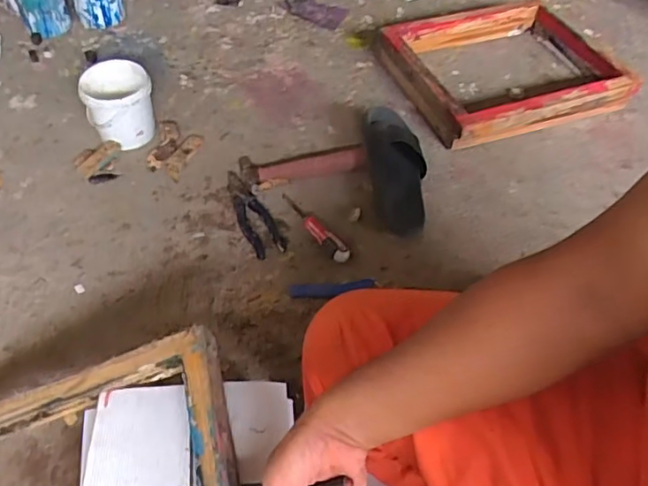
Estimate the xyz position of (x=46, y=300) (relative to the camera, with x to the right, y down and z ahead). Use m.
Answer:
(-0.416, 0.086, 0.853)

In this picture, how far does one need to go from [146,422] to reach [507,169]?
778 millimetres

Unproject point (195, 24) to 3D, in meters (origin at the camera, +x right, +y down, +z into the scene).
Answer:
(-0.287, -0.490, 1.264)

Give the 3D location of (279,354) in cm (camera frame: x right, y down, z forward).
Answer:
(-6.3, 15.7, 81.1)

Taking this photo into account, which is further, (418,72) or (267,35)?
(267,35)

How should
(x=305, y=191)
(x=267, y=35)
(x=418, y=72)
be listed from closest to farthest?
(x=305, y=191) → (x=418, y=72) → (x=267, y=35)

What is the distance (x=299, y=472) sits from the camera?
50.1 cm

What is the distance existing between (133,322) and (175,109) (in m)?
0.462

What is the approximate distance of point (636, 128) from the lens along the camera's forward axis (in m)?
1.150

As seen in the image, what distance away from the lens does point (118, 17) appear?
123.7 centimetres

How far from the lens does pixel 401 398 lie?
0.478m

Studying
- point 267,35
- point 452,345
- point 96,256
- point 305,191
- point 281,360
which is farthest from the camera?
point 267,35

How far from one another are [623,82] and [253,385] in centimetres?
93.3

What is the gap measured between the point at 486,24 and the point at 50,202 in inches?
37.61

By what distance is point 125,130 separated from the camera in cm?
100.5

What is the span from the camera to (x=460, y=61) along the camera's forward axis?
1.228 meters

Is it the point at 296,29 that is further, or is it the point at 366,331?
the point at 296,29

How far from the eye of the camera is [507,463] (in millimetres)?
500

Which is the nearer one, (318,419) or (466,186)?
(318,419)

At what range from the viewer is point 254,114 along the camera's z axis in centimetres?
110.6

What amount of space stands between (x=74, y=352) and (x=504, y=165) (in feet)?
2.635

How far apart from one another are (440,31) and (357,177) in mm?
435

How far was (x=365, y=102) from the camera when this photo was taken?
115.6 cm
